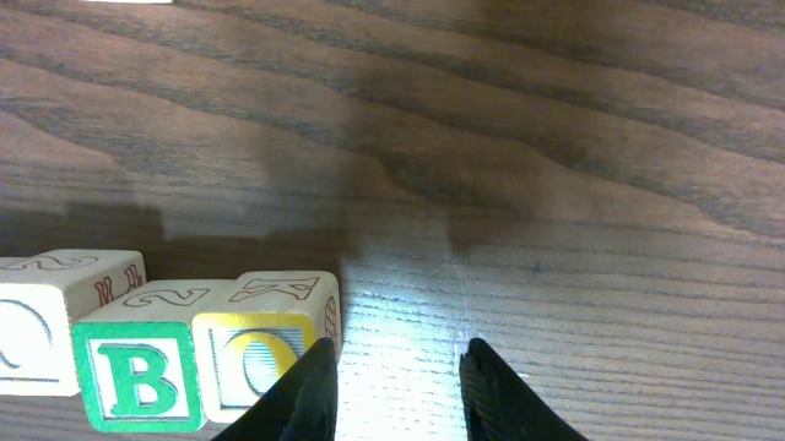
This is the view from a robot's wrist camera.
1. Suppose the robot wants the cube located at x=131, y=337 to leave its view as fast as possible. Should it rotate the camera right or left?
right
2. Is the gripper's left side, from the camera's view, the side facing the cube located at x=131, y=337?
yes
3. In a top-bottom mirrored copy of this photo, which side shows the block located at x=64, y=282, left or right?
left
